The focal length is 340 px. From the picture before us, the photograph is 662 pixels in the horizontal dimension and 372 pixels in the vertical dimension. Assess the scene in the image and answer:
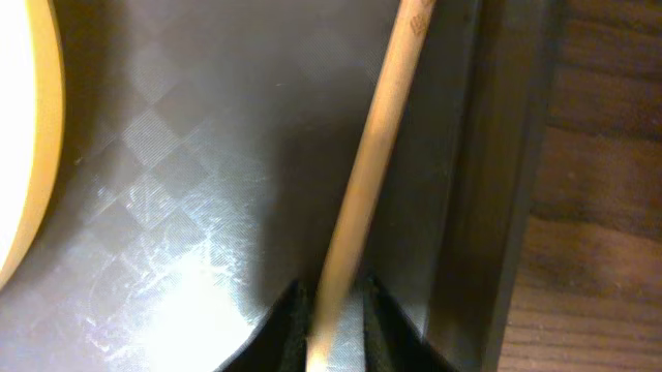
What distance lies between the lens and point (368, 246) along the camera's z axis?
9.6cm

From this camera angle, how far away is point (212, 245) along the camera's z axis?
3.81 inches

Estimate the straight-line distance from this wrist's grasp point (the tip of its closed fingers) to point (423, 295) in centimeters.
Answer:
2.9

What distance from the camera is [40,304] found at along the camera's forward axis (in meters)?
0.099

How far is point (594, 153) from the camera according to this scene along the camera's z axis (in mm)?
95

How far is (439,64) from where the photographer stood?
89 millimetres

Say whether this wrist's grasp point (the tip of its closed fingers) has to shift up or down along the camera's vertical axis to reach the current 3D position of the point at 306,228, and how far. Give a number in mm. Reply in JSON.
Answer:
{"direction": "up", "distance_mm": 22}

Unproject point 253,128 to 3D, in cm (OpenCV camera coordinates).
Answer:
(-2.0, -1.5, 9.2)

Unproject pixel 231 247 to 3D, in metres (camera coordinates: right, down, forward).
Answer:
(-0.028, 0.018, 0.097)

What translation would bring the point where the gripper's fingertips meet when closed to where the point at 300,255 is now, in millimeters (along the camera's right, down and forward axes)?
(-8, -14, 2)

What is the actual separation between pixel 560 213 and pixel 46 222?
0.149 meters

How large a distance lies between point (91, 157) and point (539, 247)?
0.131m

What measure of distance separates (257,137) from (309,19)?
0.112 ft

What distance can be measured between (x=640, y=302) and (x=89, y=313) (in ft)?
0.548

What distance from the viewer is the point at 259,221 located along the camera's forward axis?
0.096 metres

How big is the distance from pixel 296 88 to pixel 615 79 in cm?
8.8

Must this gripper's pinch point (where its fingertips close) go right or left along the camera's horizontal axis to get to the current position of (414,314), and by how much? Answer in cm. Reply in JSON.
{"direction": "right", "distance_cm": 2.6}

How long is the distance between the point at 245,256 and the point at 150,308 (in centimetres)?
3.3

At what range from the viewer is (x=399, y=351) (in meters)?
0.057

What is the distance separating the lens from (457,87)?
0.090 metres

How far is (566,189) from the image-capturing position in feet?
0.314

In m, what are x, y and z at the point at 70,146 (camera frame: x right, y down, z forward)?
(-0.071, -0.011, 0.092)
